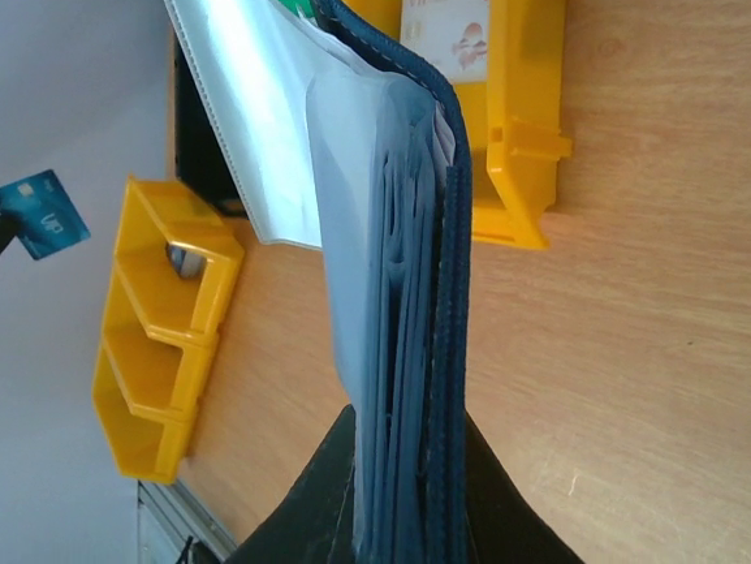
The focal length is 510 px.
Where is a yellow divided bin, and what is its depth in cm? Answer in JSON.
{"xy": [512, 111], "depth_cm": 23.9}
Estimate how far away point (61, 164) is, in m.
0.669
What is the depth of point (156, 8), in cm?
72.2
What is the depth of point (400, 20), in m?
0.326
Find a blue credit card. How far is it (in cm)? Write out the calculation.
Location: (37, 199)
Endpoints: (19, 181), (60, 251)
Apparent span = √((60 − 19)² + (251 − 181)²) = 81 px
Actual span ≈ 7.2 cm
Distance = focal length × actual span ÷ apparent span = 510 × 7.2 ÷ 81 = 45.3 cm
